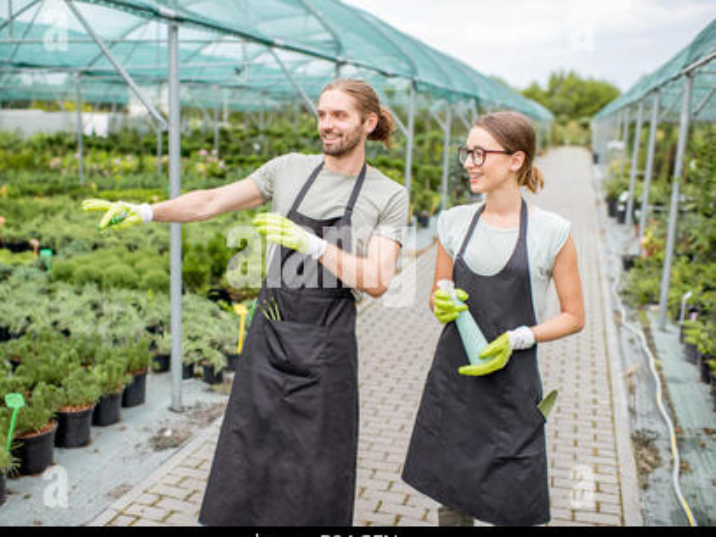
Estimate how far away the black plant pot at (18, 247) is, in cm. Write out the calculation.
Opposite edges: (5, 248), (30, 246)
Actual size ≈ 29.6 cm
Size in pixels = √((30 − 5)² + (248 − 246)²) = 25 px
Focal length ≈ 680 px
Depth = focal length × actual size / size in pixels = 680 × 29.6 / 25 = 805.1 cm
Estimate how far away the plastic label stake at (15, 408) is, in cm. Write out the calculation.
Opposite edges: (8, 393), (10, 450)
Actual size ≈ 23.6 cm
Size in pixels = √((10 − 8)² + (450 − 393)²) = 57 px
Depth = focal length × actual size / size in pixels = 680 × 23.6 / 57 = 281.5 cm
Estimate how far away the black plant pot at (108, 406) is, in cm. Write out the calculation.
Opposite edges: (107, 393), (107, 426)
Actual size ≈ 18.8 cm
Size in pixels = 426 − 393 = 33 px
Depth = focal length × actual size / size in pixels = 680 × 18.8 / 33 = 387.4 cm
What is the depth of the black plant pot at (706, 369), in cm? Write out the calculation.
Opposite edges: (703, 355), (708, 383)
Actual size ≈ 21.2 cm
Size in pixels = √((708 − 703)² + (383 − 355)²) = 28 px
Depth = focal length × actual size / size in pixels = 680 × 21.2 / 28 = 514.9 cm
